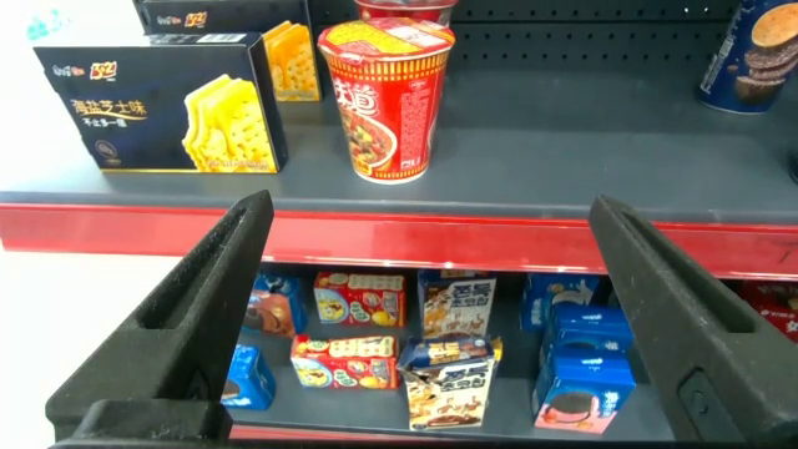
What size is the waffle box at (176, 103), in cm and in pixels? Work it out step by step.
Real size ~ 15.9 cm
Opposite edges: (64, 103), (274, 103)
Apparent size = 274 - 64 = 210 px
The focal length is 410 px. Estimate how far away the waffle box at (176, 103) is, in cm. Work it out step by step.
Depth = focal length * real size / apparent size = 410 * 15.9 / 210 = 31.0 cm
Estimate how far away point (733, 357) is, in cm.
7.1
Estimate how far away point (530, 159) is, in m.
0.342
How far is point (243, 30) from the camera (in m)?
0.397
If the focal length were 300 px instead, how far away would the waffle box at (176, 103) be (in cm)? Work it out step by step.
Depth = focal length * real size / apparent size = 300 * 15.9 / 210 = 22.7 cm
